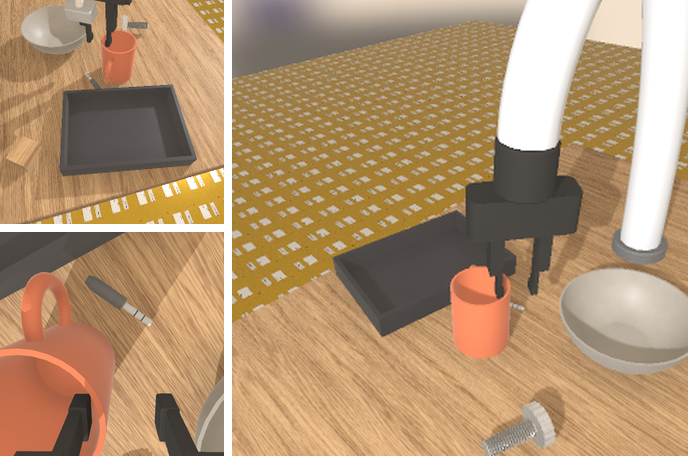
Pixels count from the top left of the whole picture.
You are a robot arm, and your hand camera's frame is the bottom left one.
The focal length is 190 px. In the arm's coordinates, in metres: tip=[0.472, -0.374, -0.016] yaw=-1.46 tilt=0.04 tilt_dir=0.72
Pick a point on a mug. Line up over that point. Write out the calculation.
Mug: pixel (37, 387)
Spot straight below the gripper: (123, 363)
Offset right in the image ≈ -0.079 m
Offset up in the image ≈ -0.017 m
Image right, in the arm's axes = (cos(yaw), sin(yaw)) = (cos(-1.46), sin(-1.46)) = (0.111, -0.994)
Image up, in the arm's axes = (-sin(yaw), cos(yaw)) = (0.994, 0.111)
Move = offset right * image right + offset up * image up = -0.079 * (0.111, -0.994) + (-0.017) * (0.994, 0.111) = (-0.026, 0.077) m
Target = tip + move = (0.472, -0.374) + (-0.026, 0.077) = (0.446, -0.297) m
Length of the move = sqrt((-0.026)^2 + 0.077^2) = 0.081 m
Lined up before moving (within 0.02 m)? 0.081 >= 0.02, so no
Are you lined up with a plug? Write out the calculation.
Plug: pixel (115, 298)
Spot straight below the gripper: (123, 363)
Offset right in the image ≈ -0.007 m
Offset up in the image ≈ 0.061 m
Image right, in the arm's axes = (cos(yaw), sin(yaw)) = (cos(-1.46), sin(-1.46)) = (0.111, -0.994)
Image up, in the arm's axes = (-sin(yaw), cos(yaw)) = (0.994, 0.111)
Move = offset right * image right + offset up * image up = -0.007 * (0.111, -0.994) + 0.061 * (0.994, 0.111) = (0.060, 0.014) m
Target = tip + move = (0.472, -0.374) + (0.060, 0.014) = (0.532, -0.360) m
Length of the move = sqrt(0.060^2 + 0.014^2) = 0.062 m
Lined up (within 0.02 m)? 0.062 >= 0.02, so no
